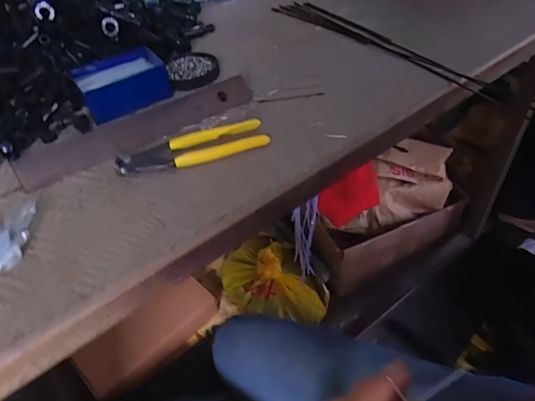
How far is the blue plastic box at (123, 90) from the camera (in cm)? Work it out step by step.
Edges: (83, 98), (166, 69)
Physical size across the view ≈ 12.0 cm
Size in the image = √((166 − 83)² + (98 − 69)²) = 88 px
Focal length ≈ 400 px
Depth = focal length × physical size ÷ size in the image = 400 × 12.0 ÷ 88 = 54.5 cm
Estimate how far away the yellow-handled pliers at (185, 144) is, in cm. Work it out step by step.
Edges: (118, 172), (268, 135)
Physical size across the view ≈ 17.5 cm
Size in the image = √((268 − 118)² + (172 − 135)²) = 154 px
Depth = focal length × physical size ÷ size in the image = 400 × 17.5 ÷ 154 = 45.5 cm
